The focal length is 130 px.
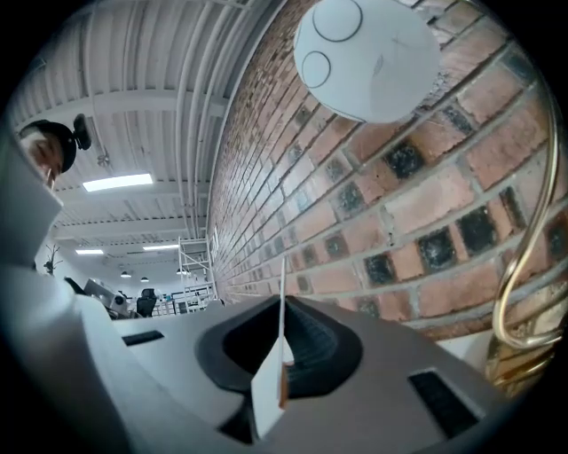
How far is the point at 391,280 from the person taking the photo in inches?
6.00

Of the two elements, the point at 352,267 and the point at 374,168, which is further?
the point at 352,267

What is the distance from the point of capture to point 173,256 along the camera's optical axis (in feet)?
14.013

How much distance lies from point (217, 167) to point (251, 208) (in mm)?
1216

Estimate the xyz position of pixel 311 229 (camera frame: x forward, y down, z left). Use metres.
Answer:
(0.281, 0.011, -0.060)

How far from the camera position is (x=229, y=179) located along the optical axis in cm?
88.1

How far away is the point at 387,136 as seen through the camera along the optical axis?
0.142 metres

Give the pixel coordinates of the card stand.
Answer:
[269,394]

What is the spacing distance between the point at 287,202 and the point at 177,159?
1.966 meters

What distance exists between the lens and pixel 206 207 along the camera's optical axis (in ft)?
10.238

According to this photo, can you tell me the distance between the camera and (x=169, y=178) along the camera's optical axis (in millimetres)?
1998

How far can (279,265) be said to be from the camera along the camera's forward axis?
0.397m

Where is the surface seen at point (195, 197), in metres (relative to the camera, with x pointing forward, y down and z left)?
(2.177, -0.495, 1.620)

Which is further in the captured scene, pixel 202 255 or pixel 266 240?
pixel 202 255

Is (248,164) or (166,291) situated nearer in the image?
(248,164)

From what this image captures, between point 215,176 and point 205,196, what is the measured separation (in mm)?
1232

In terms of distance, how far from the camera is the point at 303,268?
30.9 centimetres

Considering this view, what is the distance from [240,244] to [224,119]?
141.0 cm
